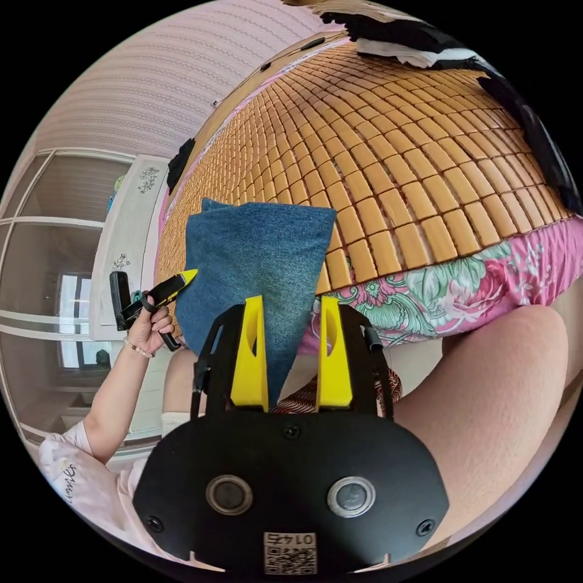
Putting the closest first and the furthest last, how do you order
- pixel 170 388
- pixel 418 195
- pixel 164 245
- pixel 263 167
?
pixel 418 195 < pixel 263 167 < pixel 170 388 < pixel 164 245

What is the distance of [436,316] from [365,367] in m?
0.117

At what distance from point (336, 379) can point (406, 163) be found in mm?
211

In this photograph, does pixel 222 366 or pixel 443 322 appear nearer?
pixel 222 366

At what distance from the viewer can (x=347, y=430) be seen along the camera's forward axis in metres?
0.043

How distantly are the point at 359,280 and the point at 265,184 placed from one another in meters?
0.236

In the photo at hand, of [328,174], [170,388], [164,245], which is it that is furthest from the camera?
[164,245]

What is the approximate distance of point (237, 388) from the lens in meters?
0.063

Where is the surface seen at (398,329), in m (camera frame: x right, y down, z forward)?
(0.107, 0.032, 0.151)

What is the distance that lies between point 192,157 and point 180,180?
0.735ft

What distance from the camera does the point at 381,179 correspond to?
0.142 meters

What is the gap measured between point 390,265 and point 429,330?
7.7cm

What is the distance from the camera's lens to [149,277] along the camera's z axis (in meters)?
1.119

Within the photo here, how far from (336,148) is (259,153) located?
212mm

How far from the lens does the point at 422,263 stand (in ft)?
0.400

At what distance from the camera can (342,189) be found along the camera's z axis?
170mm

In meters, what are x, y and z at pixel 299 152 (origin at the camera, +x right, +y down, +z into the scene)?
(0.011, -0.231, 0.215)

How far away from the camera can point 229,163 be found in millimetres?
398

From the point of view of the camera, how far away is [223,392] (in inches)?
2.39

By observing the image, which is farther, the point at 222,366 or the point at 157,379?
the point at 157,379

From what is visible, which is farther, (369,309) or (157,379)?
(157,379)

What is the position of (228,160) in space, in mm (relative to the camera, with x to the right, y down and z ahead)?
(-196, -417, 402)

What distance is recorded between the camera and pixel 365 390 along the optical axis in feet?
0.200
